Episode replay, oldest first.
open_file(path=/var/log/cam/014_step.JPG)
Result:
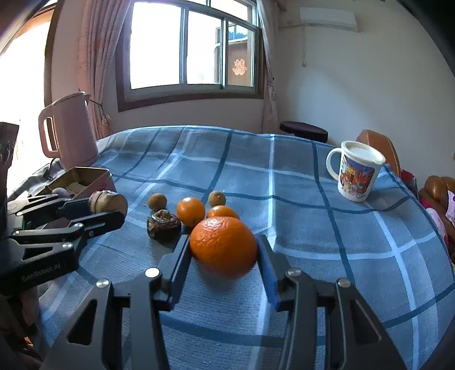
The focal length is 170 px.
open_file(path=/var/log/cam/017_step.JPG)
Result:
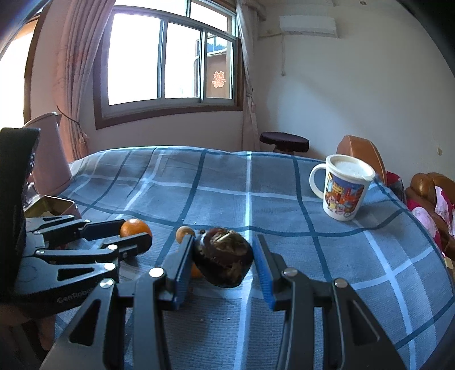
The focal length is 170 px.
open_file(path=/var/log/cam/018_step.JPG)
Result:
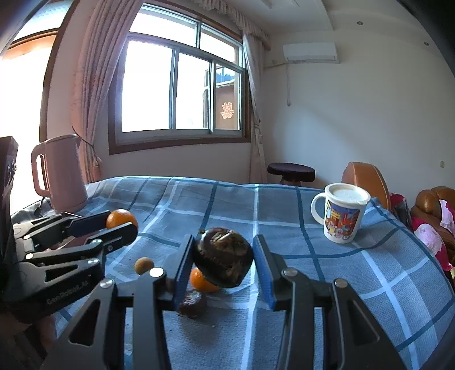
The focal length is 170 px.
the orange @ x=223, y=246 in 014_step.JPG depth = 10cm
